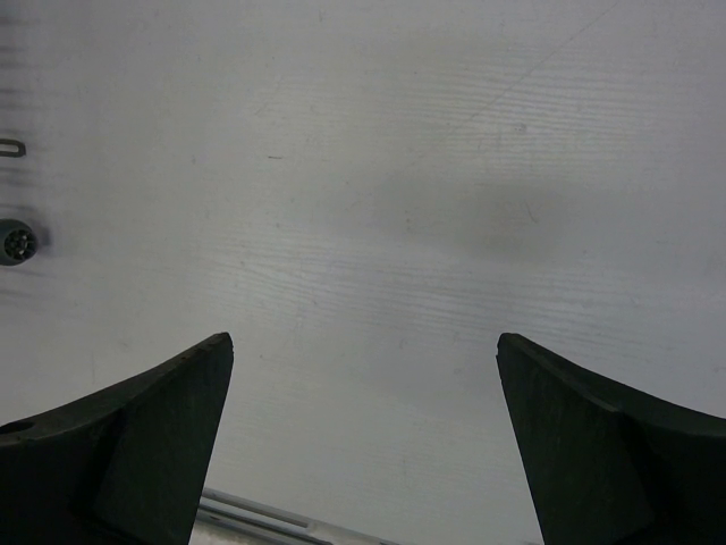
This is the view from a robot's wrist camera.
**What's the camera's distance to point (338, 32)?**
It's roughly 25.7 centimeters from the lens.

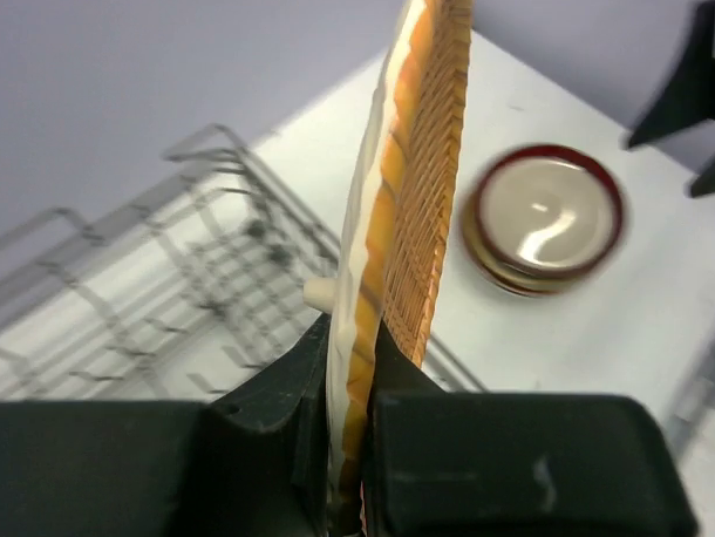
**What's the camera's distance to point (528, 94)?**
It's roughly 79.1 centimeters from the lens.

